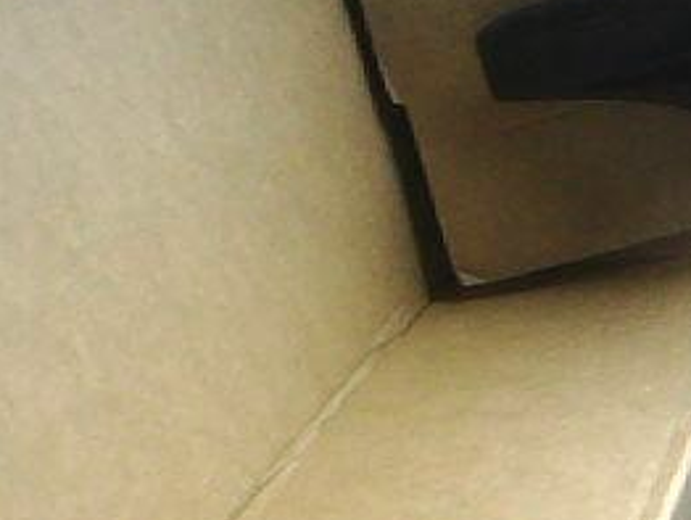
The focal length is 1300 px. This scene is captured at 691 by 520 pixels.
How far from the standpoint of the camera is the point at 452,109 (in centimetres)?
39.6

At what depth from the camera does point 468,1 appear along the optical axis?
1.258ft

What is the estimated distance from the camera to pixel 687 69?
14.19 inches

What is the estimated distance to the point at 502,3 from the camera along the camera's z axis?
1.248 ft

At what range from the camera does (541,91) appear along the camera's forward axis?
0.378m

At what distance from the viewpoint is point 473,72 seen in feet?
1.275

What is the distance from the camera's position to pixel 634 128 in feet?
1.247
